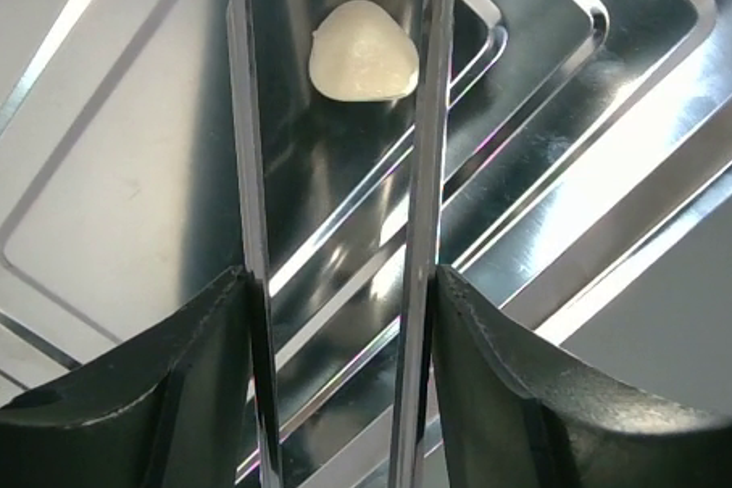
Is the gripper positioned right of where the tray located at (x=55, y=102) is?
Options: No | Yes
=> Yes
In the camera's frame, what displacement brings the cream-white chocolate located at (x=363, y=52) to where the tray located at (x=55, y=102) is? Give left/right, up/down and forward/back.
Options: left by 10cm, then down by 1cm, then forward by 2cm | right by 10cm, then down by 1cm, then forward by 2cm
=> left by 10cm, then down by 1cm, then forward by 2cm
